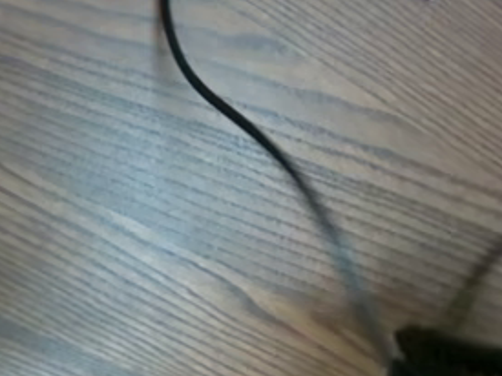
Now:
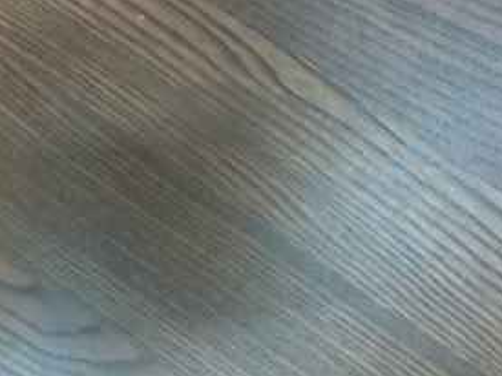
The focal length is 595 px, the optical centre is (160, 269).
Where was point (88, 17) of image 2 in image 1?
out of view
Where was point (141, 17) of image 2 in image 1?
out of view
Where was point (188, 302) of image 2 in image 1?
out of view
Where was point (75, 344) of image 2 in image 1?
out of view
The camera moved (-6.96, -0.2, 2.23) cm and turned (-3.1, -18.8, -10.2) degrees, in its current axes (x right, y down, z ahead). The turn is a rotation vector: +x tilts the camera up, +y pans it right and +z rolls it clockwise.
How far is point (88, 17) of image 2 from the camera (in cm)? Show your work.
Match in image 1: out of view, so can't triangulate
Estimated depth ≈ 28.1 cm
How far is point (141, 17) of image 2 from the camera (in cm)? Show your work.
Match in image 1: out of view, so can't triangulate
Estimated depth ≈ 27.8 cm
